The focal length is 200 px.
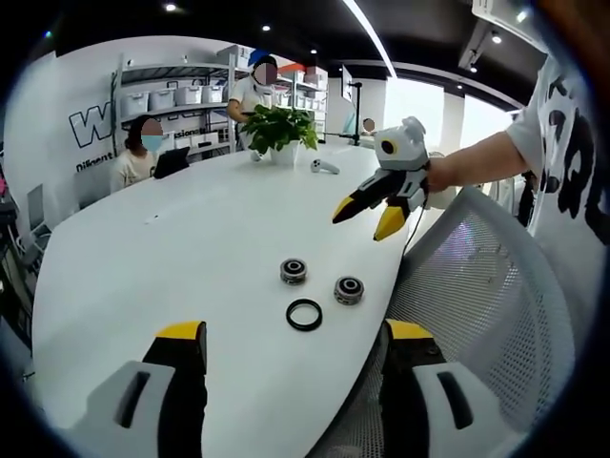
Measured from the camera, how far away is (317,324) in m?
0.236

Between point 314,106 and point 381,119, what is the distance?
1892mm

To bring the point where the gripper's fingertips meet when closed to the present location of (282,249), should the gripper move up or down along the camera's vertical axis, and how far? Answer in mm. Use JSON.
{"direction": "up", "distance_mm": 28}

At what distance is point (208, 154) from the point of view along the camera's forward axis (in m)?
2.578

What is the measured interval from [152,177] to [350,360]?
3.847 feet

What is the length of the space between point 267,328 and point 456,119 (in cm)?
575.0

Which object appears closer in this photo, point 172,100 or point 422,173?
point 422,173

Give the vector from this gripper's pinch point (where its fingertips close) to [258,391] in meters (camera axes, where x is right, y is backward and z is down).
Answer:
(-0.049, -0.042, 0.106)

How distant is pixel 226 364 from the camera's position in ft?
0.594

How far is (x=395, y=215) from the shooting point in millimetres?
221

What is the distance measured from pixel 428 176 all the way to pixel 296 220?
29.8cm

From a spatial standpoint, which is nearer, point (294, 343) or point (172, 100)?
point (294, 343)

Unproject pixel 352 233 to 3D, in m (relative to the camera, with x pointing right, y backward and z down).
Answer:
(0.108, -0.429, 0.001)

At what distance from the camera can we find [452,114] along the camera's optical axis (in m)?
3.334

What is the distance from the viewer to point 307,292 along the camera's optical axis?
0.933 ft

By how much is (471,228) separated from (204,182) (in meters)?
0.827

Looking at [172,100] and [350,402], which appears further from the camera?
[172,100]

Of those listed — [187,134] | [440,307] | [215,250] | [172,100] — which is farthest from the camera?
[187,134]

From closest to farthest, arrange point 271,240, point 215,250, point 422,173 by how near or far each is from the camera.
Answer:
point 422,173
point 215,250
point 271,240

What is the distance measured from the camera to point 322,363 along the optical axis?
19.2cm

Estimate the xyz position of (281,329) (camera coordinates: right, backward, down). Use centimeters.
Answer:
(-2.6, -23.0, 12.0)

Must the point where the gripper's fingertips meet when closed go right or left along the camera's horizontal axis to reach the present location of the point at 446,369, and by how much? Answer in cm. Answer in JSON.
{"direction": "right", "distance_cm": 5.2}

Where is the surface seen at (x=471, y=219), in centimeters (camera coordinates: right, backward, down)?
(25.8, -22.8, -2.0)

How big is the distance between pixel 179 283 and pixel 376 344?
0.306 meters

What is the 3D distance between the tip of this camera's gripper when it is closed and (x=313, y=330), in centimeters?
13.2

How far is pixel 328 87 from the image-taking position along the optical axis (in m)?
4.434

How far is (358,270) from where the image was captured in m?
0.329
